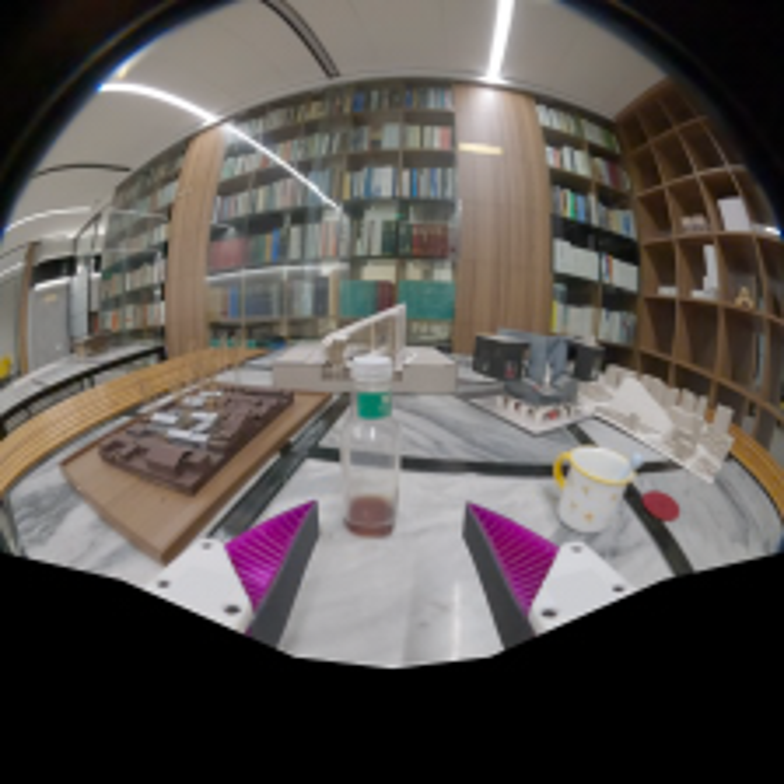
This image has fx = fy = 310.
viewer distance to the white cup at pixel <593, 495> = 29.7 cm
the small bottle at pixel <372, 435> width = 5.2 cm
